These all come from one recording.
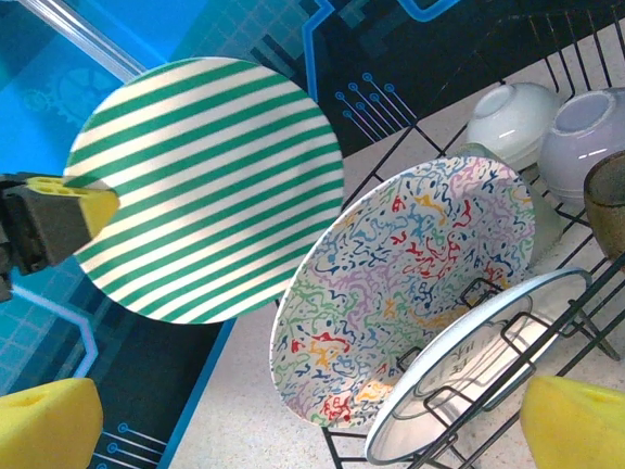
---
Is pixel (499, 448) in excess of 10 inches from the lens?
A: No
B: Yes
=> B: Yes
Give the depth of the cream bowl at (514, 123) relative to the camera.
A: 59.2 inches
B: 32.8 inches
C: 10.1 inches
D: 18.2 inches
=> D: 18.2 inches
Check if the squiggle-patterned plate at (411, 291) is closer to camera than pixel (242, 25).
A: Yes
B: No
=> A: Yes
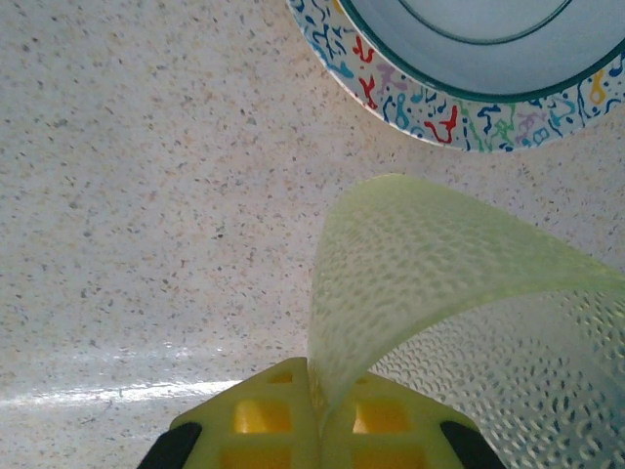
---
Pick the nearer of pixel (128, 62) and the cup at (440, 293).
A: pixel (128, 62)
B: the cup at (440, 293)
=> B: the cup at (440, 293)
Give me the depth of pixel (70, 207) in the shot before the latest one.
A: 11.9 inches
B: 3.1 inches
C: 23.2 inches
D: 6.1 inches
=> A: 11.9 inches
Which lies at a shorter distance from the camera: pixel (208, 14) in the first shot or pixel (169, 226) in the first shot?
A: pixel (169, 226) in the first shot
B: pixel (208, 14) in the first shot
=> A: pixel (169, 226) in the first shot
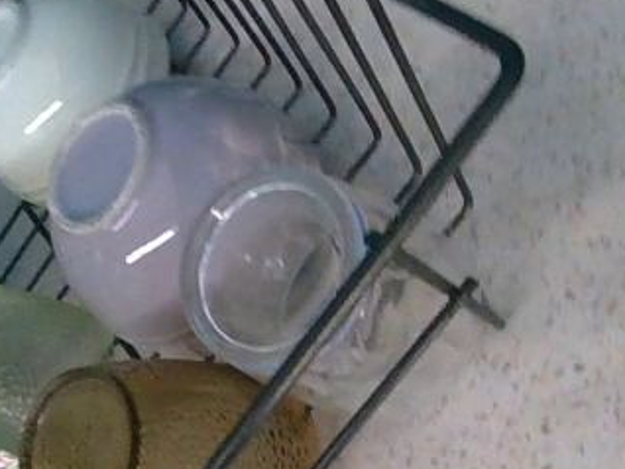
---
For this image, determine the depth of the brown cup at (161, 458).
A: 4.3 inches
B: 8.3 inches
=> B: 8.3 inches
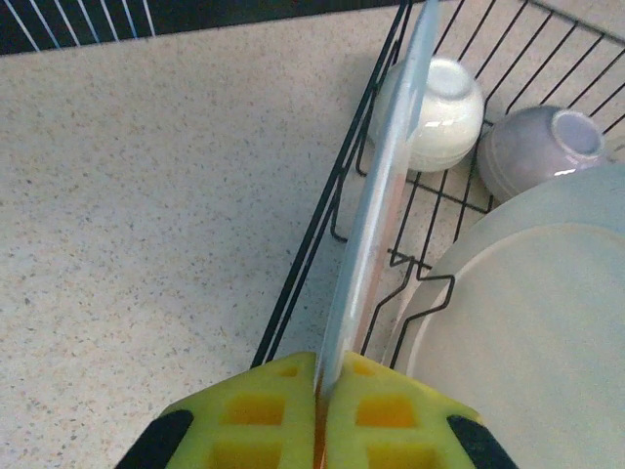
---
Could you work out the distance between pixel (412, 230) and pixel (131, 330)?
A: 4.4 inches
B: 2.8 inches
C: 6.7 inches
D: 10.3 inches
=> D: 10.3 inches
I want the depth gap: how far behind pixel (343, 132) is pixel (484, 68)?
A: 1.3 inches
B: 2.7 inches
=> B: 2.7 inches
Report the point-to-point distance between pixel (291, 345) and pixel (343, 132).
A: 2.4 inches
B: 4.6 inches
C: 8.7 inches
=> C: 8.7 inches
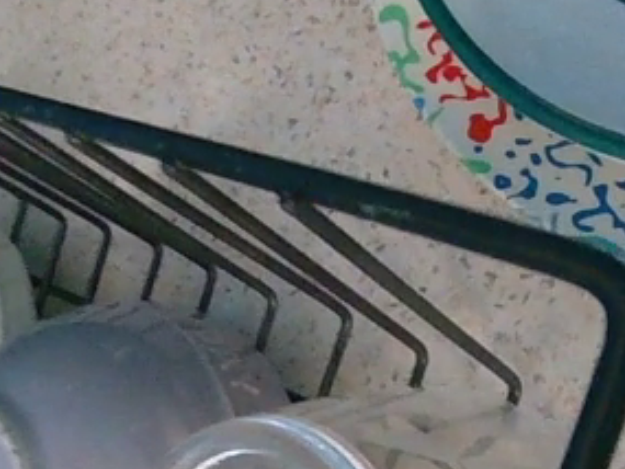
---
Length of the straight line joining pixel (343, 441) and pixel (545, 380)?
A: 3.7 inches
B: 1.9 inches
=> A: 3.7 inches
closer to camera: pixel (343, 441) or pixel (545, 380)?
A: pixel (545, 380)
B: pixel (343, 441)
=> B: pixel (343, 441)
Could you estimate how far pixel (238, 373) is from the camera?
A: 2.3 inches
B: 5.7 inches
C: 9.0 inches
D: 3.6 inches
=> C: 9.0 inches
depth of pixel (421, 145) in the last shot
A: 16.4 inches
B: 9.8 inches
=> B: 9.8 inches
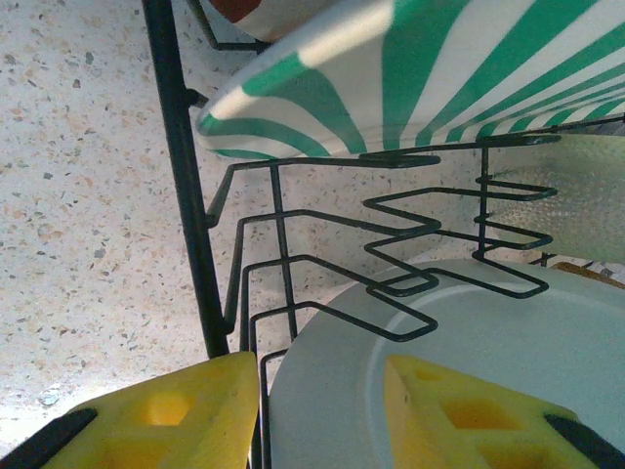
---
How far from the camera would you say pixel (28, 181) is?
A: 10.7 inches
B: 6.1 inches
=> B: 6.1 inches
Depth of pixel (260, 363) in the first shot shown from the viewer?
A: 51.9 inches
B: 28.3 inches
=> B: 28.3 inches
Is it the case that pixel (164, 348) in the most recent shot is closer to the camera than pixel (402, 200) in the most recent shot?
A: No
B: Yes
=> B: Yes
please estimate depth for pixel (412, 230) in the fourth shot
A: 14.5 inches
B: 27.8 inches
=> A: 14.5 inches
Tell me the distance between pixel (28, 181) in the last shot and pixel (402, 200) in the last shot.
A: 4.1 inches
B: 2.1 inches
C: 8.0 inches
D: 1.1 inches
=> C: 8.0 inches
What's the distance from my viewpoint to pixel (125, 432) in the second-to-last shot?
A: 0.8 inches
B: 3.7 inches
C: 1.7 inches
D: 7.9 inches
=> D: 7.9 inches
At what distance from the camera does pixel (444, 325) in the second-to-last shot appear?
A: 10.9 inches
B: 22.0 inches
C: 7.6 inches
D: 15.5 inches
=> C: 7.6 inches
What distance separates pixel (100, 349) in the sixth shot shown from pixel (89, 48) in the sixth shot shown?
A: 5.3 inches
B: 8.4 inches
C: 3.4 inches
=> A: 5.3 inches
